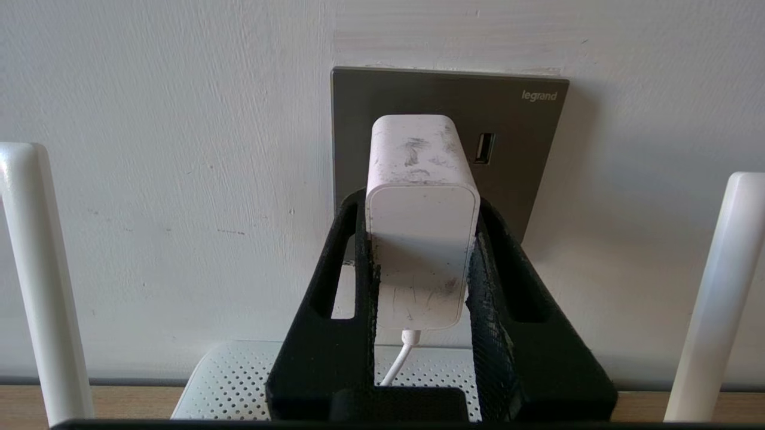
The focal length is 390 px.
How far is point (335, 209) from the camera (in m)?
0.17
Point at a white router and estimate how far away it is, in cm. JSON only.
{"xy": [239, 383], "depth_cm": 20.8}
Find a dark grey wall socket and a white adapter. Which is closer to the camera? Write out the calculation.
Dark grey wall socket: at (526, 137), depth ≈ 15.7 cm
White adapter: at (421, 239), depth ≈ 10.9 cm
Compare the depths: 10.9 < 15.7
Closer: white adapter
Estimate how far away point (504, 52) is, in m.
0.15
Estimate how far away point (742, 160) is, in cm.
17.8
